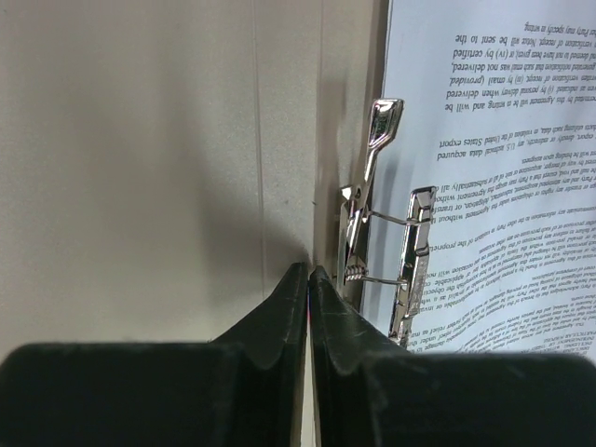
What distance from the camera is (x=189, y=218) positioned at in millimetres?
125

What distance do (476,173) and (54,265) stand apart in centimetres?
15.1

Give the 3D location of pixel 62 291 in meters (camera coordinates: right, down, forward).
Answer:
(-0.069, 0.020, 0.119)

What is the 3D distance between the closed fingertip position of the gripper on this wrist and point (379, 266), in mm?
32

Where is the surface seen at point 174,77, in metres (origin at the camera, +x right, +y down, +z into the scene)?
(-0.033, -0.039, 0.108)

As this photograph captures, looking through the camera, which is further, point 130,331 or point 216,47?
point 130,331

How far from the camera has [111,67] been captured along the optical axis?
10.1 centimetres

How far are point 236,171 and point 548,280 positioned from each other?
0.192 m

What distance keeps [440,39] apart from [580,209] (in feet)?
0.442

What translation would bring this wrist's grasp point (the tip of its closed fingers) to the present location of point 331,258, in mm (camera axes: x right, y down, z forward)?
(10, -6, 5)

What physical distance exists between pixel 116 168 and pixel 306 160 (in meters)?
0.057

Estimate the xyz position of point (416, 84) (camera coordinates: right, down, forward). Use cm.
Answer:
(4.0, -4.7, 13.3)

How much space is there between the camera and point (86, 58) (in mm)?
98

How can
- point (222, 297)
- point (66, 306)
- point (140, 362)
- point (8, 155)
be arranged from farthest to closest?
point (222, 297)
point (66, 306)
point (8, 155)
point (140, 362)

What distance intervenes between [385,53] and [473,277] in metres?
0.109

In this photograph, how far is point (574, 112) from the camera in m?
0.176

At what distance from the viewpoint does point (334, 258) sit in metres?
0.155

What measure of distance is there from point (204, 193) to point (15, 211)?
0.161 feet

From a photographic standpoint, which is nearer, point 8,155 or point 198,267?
point 8,155

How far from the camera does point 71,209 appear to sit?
0.362ft

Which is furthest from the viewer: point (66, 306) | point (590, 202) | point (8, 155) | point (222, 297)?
point (590, 202)

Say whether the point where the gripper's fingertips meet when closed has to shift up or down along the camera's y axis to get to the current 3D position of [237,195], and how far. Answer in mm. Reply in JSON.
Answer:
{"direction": "up", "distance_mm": 28}

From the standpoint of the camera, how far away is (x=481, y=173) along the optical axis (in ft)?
0.527

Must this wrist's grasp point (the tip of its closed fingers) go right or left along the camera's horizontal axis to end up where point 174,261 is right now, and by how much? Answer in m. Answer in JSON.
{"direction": "left", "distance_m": 0.042}

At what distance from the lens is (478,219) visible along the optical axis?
16.9cm

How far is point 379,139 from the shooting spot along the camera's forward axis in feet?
0.423
